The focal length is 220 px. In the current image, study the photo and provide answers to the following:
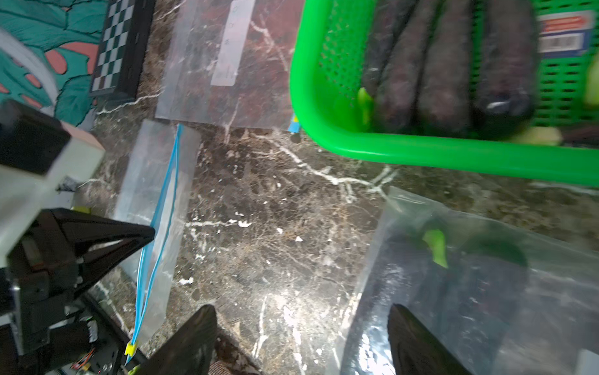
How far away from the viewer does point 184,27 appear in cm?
42.3

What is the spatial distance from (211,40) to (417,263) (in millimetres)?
440

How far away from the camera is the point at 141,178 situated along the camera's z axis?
42.0 cm

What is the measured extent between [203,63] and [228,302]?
366 millimetres

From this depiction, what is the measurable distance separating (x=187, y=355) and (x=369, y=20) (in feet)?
0.924

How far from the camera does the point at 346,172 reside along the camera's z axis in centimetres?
24.4

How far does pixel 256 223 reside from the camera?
287 millimetres

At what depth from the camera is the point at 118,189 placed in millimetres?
452

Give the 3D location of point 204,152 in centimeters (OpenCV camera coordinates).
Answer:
(-15.2, -5.1, 35.0)

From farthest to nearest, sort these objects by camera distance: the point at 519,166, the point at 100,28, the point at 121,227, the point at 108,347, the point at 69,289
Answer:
the point at 100,28 → the point at 108,347 → the point at 121,227 → the point at 69,289 → the point at 519,166

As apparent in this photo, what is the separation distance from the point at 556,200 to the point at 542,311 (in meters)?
0.080

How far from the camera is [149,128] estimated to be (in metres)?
0.431

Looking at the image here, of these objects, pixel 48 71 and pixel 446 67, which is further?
pixel 48 71

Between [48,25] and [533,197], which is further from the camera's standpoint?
[48,25]

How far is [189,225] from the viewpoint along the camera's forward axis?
1.124ft

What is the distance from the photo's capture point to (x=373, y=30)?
0.214m

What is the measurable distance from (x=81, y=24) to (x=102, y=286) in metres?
0.582

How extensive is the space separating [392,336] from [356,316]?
11.3 centimetres

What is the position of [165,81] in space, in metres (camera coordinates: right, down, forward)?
(-0.263, -0.194, 0.429)

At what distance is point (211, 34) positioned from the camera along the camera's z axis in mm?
384

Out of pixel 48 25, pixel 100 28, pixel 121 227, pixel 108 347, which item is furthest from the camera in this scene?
pixel 100 28

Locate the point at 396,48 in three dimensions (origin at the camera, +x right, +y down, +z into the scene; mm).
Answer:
(90, -120, 202)

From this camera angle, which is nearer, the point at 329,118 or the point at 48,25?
the point at 329,118
